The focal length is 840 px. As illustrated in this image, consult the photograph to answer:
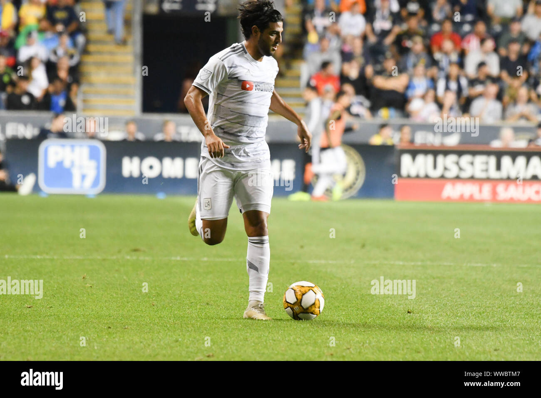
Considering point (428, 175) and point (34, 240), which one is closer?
point (34, 240)

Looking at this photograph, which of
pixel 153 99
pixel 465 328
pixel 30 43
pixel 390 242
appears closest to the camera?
pixel 465 328

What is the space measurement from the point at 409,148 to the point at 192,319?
1267cm

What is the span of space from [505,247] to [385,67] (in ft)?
37.7

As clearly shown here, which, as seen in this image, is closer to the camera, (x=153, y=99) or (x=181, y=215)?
(x=181, y=215)

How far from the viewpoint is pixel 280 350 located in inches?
183

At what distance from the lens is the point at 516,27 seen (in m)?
22.6

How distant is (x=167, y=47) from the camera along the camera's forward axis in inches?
1059

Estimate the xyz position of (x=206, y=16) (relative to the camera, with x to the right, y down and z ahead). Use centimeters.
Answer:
(-174, -495, 2292)

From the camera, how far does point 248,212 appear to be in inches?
232

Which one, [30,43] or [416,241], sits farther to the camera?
[30,43]

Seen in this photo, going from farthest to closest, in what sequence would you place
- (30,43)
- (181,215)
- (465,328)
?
1. (30,43)
2. (181,215)
3. (465,328)

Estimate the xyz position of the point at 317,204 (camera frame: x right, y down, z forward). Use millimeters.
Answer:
(926, 103, 16688)

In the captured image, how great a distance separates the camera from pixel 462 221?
1382 centimetres

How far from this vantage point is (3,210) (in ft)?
45.6

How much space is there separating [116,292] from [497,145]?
49.4ft

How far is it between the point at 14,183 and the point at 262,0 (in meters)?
13.0

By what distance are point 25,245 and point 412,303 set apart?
5.17 m

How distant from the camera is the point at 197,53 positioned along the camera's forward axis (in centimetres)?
2700

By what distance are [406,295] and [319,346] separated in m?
2.31

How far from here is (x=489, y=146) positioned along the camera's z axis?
17750mm

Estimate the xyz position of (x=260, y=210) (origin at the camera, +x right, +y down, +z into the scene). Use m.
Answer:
(-0.07, 0.08, 5.86)

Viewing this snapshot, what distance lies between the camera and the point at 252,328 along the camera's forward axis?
5309 millimetres
